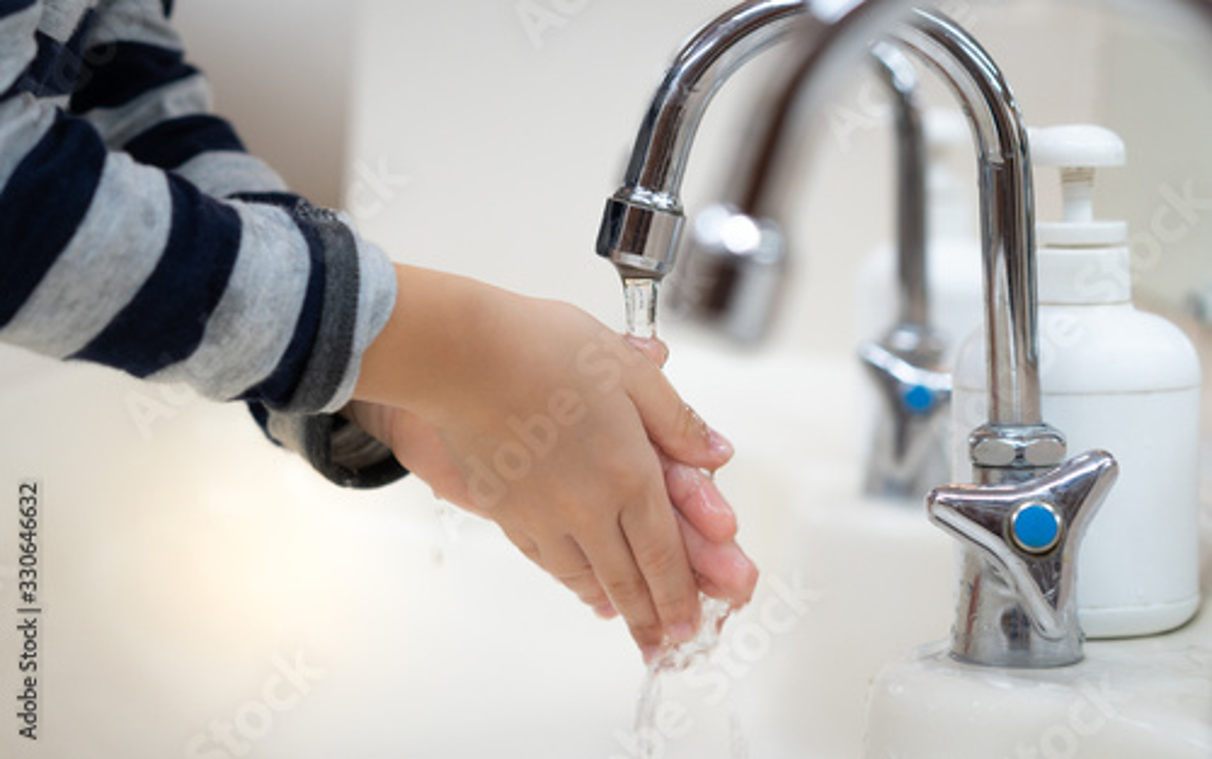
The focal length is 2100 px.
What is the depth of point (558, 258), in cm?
127.3
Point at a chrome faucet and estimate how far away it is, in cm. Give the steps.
Location: (915, 333)
Edge pixels: (895, 47), (910, 493)
Apparent size = √((910 - 895)² + (493 - 47)²) = 446 px
Physical size ≈ 20.0 cm
Depth = focal length · physical size / apparent size = 2100 · 20.0 / 446 = 94.2 cm
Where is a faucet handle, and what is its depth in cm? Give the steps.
Location: (1024, 558)
Edge pixels: (992, 663), (1075, 457)
Apparent size = √((1075 - 992)² + (663 - 457)²) = 222 px
Physical size ≈ 6.7 cm
Depth = focal length · physical size / apparent size = 2100 · 6.7 / 222 = 63.4 cm
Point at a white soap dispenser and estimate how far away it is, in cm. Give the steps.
Location: (1108, 403)
Edge pixels: (1055, 127), (1152, 631)
Apparent size = √((1152 - 1055)² + (631 - 127)²) = 513 px
Physical size ≈ 16.4 cm
Depth = focal length · physical size / apparent size = 2100 · 16.4 / 513 = 67.1 cm
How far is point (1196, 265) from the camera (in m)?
0.98
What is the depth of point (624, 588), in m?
0.72
